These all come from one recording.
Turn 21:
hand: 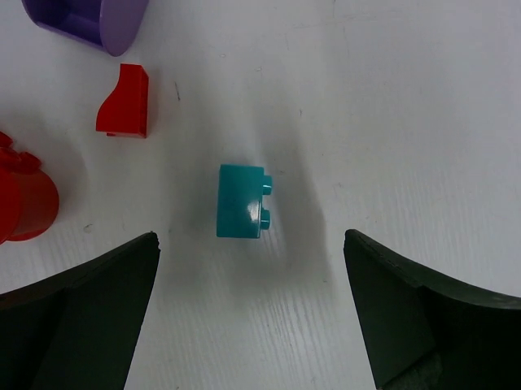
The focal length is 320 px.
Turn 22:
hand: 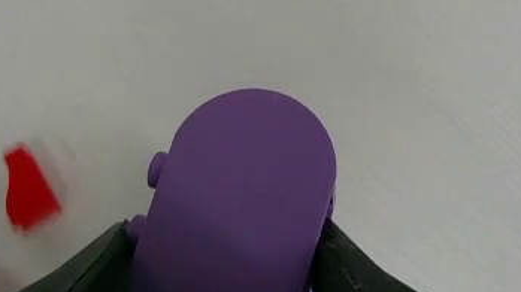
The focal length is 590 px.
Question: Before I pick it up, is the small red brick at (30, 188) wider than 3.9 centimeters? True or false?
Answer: false

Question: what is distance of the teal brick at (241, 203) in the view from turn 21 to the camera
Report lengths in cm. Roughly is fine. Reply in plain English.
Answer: That's 14 centimeters.

